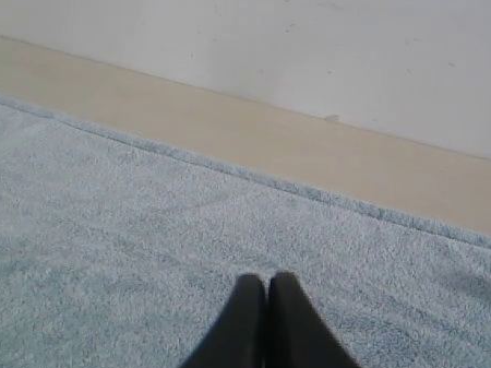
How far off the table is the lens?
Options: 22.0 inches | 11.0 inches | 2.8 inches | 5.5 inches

11.0 inches

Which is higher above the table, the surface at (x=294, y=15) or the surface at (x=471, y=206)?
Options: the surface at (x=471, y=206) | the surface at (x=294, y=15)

the surface at (x=294, y=15)

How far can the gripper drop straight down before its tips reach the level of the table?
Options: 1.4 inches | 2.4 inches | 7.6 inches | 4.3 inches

7.6 inches

